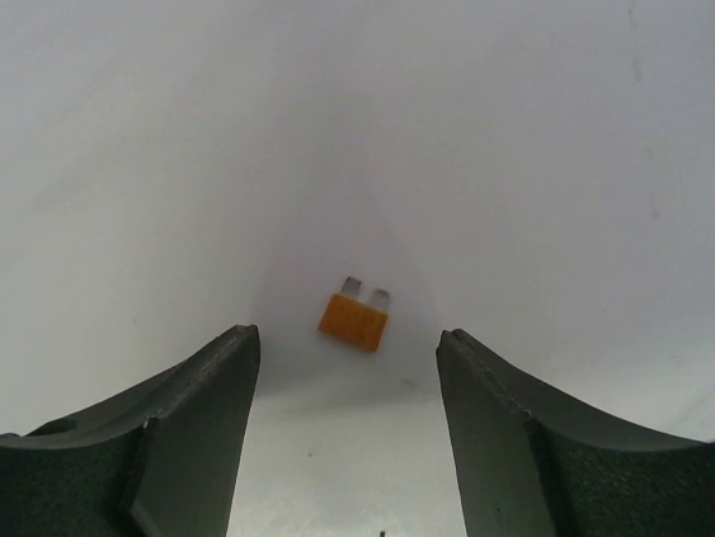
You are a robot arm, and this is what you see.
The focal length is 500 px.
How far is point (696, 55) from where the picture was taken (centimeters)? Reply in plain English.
Point (696, 55) sits 16.0 cm from the camera.
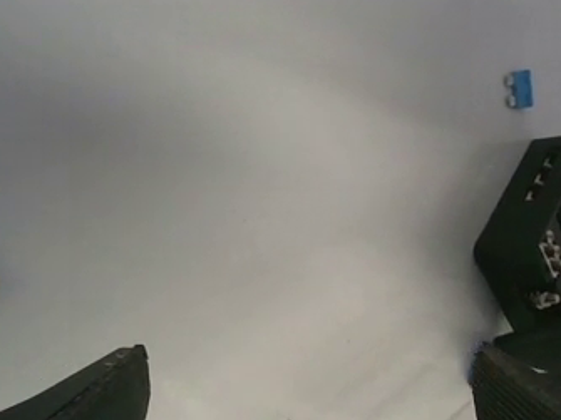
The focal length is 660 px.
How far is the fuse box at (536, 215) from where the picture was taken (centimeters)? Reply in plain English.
The fuse box at (536, 215) sits 29.9 cm from the camera.
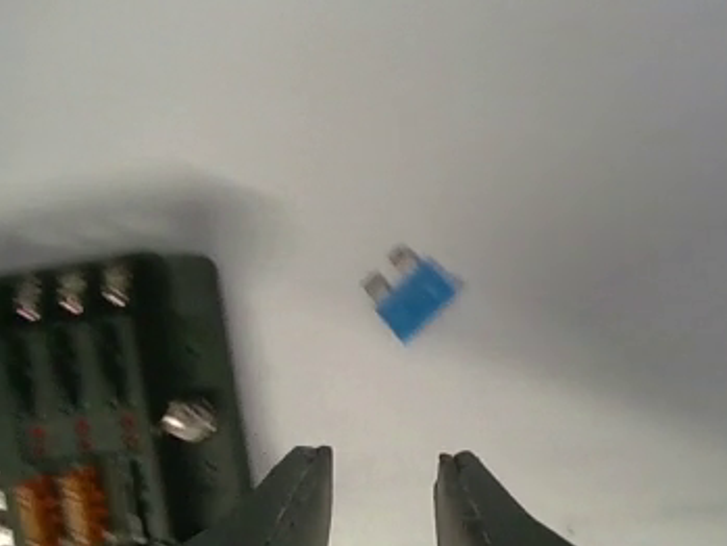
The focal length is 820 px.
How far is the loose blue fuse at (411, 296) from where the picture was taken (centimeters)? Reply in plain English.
The loose blue fuse at (411, 296) sits 21.2 cm from the camera.
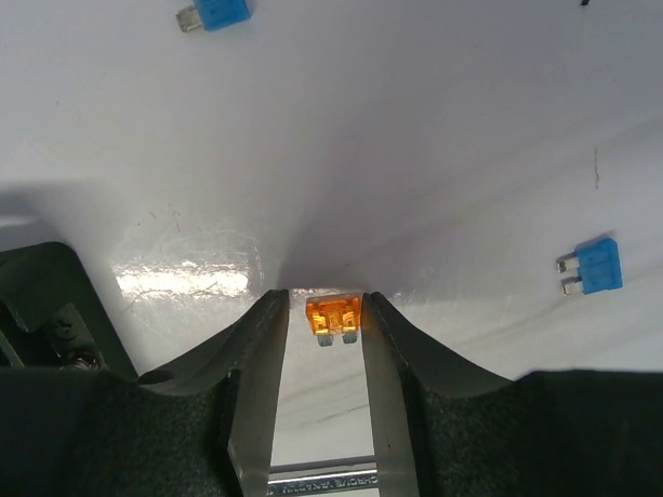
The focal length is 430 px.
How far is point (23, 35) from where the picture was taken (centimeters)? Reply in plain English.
Point (23, 35) sits 11.3 cm from the camera.
